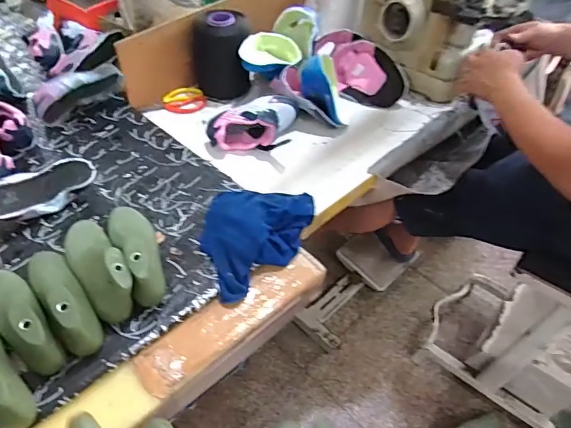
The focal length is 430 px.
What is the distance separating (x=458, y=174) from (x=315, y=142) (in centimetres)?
34.2

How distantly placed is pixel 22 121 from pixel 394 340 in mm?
1254

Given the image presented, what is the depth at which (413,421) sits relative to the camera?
131.3 centimetres

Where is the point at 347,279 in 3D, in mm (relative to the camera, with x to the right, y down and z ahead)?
(220, 246, 1603)

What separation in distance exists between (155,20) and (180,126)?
274 millimetres

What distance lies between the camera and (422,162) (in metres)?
1.141

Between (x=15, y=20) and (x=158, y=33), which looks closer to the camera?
(x=158, y=33)

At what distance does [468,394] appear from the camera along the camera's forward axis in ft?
4.433

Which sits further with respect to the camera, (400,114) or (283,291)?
(400,114)

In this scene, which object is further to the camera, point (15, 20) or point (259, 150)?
point (15, 20)

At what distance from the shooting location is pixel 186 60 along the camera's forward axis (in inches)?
43.44

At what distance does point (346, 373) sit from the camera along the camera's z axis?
1.387 metres

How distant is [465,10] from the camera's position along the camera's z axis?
3.392 ft

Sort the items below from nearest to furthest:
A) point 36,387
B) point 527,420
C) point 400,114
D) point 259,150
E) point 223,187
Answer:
point 36,387
point 223,187
point 259,150
point 400,114
point 527,420

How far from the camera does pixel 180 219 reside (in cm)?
77.5

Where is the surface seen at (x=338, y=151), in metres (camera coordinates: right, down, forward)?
(0.110, -0.131, 0.969)

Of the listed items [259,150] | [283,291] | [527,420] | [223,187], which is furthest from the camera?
[527,420]

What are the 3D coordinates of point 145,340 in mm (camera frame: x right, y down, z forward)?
(-208, 187, 605)

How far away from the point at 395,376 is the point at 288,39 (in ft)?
3.439

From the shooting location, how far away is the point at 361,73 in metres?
1.125

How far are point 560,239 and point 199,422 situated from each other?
103.2 cm

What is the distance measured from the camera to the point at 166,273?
0.687m

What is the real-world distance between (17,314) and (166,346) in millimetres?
210
